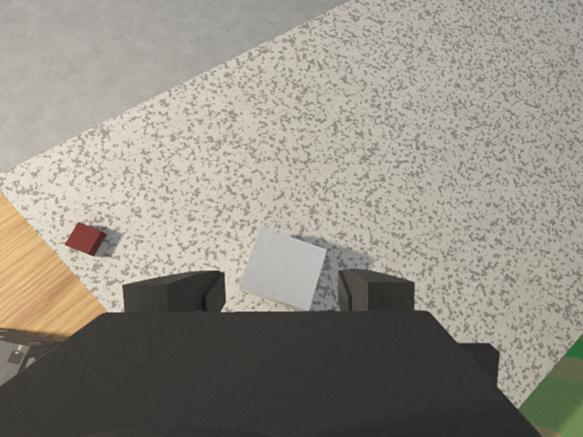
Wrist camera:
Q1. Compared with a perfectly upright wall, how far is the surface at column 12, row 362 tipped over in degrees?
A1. About 90 degrees

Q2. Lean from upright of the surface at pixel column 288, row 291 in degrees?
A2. About 90 degrees

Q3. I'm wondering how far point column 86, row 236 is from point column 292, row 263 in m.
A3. About 0.228 m

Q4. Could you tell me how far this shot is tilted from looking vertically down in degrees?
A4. About 18 degrees

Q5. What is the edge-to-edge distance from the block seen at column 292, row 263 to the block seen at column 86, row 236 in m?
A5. About 0.164 m

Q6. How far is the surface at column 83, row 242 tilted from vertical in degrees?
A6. About 90 degrees

